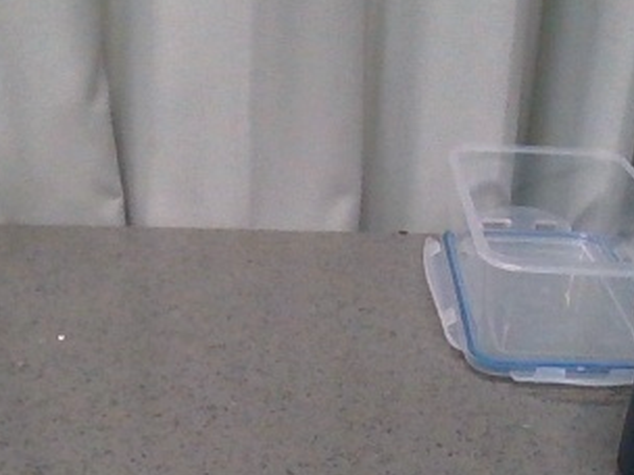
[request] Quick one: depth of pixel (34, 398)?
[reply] Approx. 18.6 inches
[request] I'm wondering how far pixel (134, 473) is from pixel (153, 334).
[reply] Approx. 5.7 inches
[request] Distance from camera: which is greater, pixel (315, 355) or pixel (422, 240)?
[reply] Pixel (422, 240)
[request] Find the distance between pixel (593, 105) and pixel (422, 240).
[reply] Approx. 6.7 inches
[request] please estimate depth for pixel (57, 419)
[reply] Approx. 17.8 inches
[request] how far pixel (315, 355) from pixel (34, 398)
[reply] Approx. 6.7 inches
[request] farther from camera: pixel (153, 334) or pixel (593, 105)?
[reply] Pixel (593, 105)
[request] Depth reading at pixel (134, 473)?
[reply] Approx. 16.1 inches
